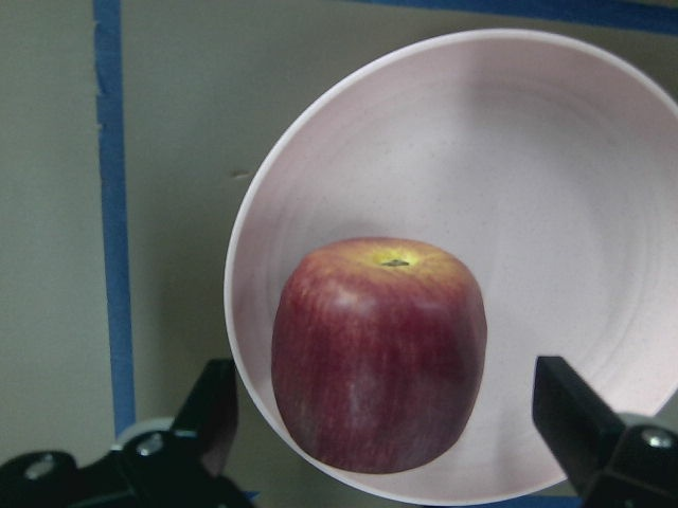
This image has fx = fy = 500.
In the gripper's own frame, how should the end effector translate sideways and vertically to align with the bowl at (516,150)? 2.1 inches right, then 2.7 inches up
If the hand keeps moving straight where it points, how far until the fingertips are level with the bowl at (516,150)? approximately 2.2 inches
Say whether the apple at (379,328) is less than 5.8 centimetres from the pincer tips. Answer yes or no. yes
